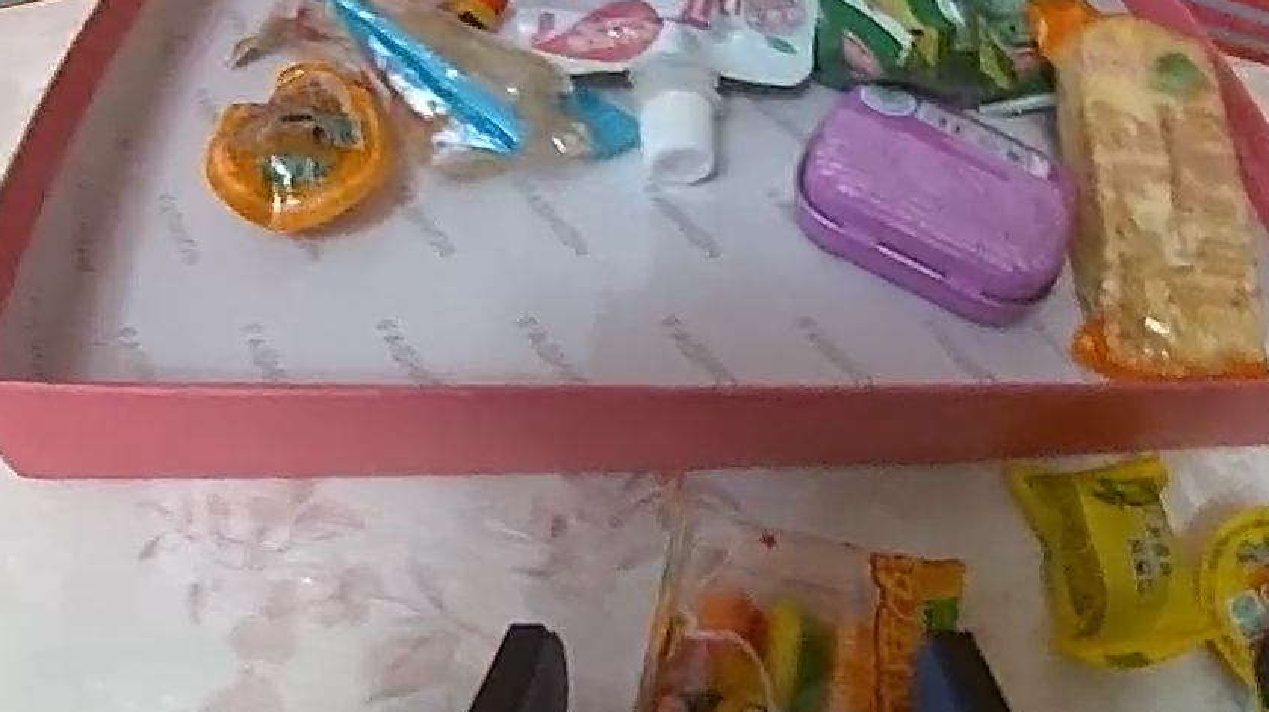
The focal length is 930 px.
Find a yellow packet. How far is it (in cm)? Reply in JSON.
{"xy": [1106, 561], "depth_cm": 14.4}
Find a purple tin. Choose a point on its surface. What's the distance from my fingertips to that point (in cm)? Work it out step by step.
Where the fingertips would meet: at (731, 651), depth ~ 13.1 cm
Purple tin: at (932, 206), depth ~ 17.9 cm
Forward = object depth - fingertip depth = 17.9 - 13.1 = 4.8 cm
Right of the fingertips ~ 4.0 cm
Down from the fingertips ~ -7.6 cm
Distance = sqrt(forward**2 + right**2 + down**2) = sqrt(4.8**2 + 4.0**2 + (-7.6)**2) = 9.8 cm
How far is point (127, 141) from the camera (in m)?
0.170
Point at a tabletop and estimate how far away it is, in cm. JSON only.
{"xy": [17, 667], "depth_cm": 11.5}
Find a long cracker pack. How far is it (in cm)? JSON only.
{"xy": [1174, 198], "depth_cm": 18.5}
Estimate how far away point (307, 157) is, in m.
0.158
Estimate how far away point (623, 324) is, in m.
0.171
